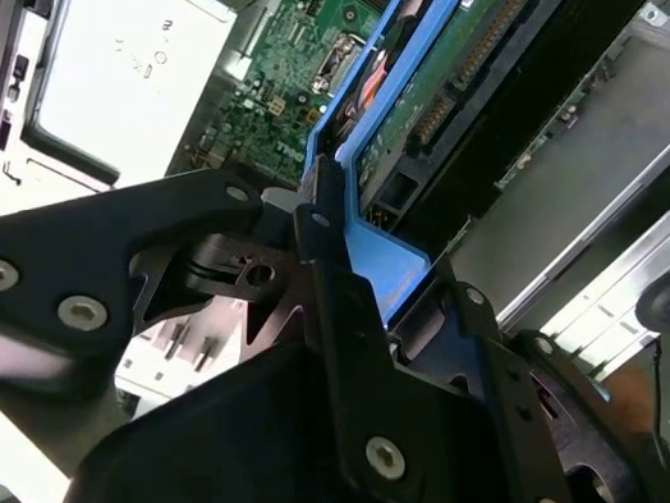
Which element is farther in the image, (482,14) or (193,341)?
(193,341)

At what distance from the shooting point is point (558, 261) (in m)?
0.314

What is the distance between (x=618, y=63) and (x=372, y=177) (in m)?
0.343

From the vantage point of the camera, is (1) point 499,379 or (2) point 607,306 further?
(2) point 607,306

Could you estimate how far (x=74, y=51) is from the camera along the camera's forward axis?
0.263 meters

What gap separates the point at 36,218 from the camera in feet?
0.262

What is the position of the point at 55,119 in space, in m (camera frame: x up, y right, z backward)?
(0.075, -0.158, -0.284)

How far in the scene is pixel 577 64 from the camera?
118 mm

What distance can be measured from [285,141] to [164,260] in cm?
35.2

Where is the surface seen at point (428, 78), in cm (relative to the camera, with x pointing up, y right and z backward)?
(4.6, 2.5, -13.4)

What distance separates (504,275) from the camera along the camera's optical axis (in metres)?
0.367

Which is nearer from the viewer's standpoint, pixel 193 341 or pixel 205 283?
pixel 205 283

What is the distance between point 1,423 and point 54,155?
26.5 cm

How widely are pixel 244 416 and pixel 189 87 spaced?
0.241 meters

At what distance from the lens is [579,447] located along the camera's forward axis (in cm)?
10.5

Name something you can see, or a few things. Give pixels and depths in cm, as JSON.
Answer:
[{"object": "pale power-supply box", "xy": [129, 59], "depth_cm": 26.6}, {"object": "blue carrier", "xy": [381, 270], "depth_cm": 13.8}, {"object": "motherboard", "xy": [297, 67], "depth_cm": 40.2}]

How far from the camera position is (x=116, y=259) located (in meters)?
0.081

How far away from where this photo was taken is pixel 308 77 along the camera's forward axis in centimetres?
40.6
